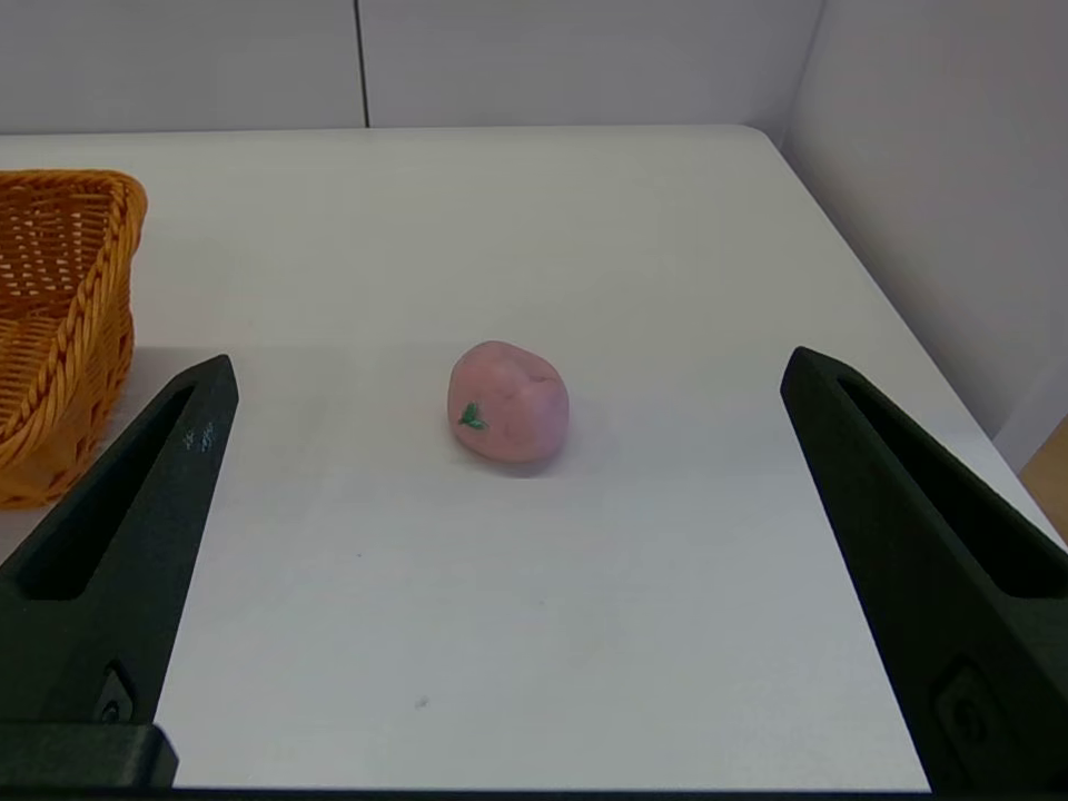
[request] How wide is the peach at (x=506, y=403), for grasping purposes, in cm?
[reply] Roughly 5.6 cm.
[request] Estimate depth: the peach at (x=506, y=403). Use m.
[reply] 0.316 m.
